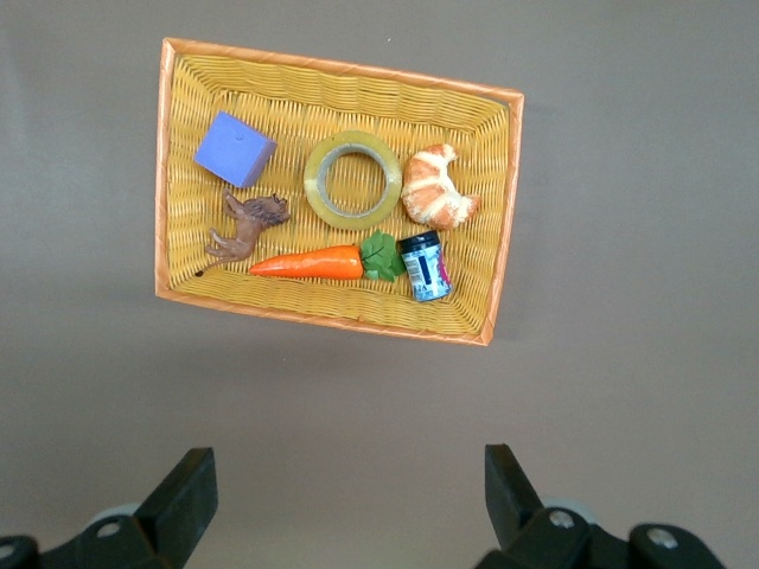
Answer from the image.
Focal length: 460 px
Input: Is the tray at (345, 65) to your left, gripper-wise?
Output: Yes.
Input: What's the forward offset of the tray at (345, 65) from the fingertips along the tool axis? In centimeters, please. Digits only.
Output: 35.4
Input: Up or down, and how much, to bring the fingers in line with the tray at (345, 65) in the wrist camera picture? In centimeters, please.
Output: 25.5 up
